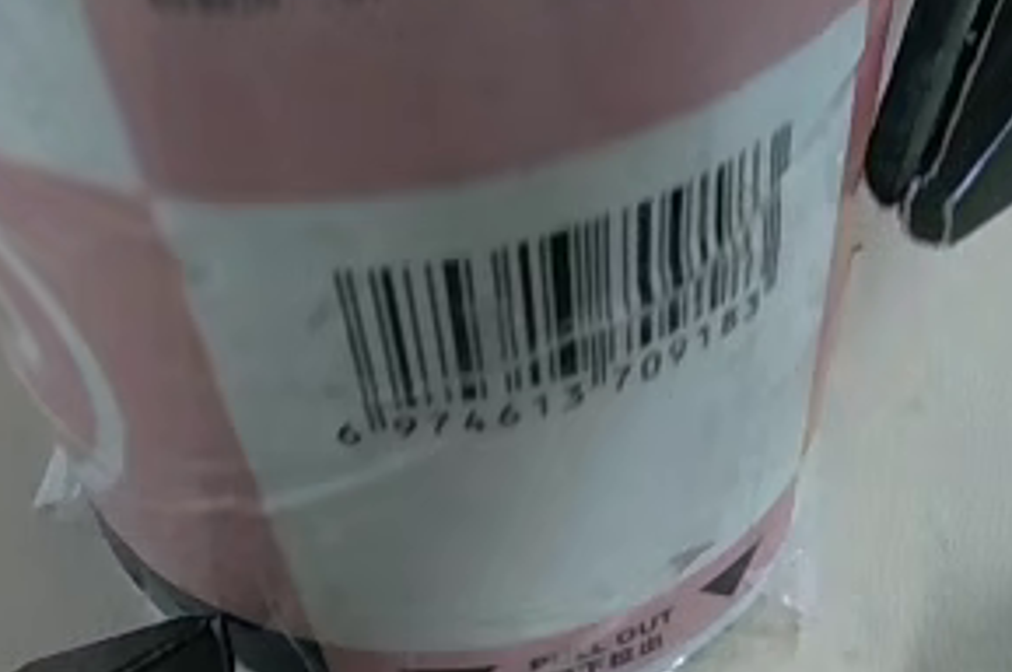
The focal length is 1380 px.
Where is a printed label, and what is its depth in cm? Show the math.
Pixel: (523, 390)
Endpoints: (247, 449), (823, 287)
Apparent span = sqrt((823 - 247)^2 + (449 - 287)^2) = 598 px
True span ≈ 3.5 cm
Depth = focal length * true span / apparent span = 1380 * 3.5 / 598 = 8.1 cm
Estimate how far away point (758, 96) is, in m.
0.067
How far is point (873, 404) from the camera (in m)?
0.126
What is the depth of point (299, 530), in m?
0.082
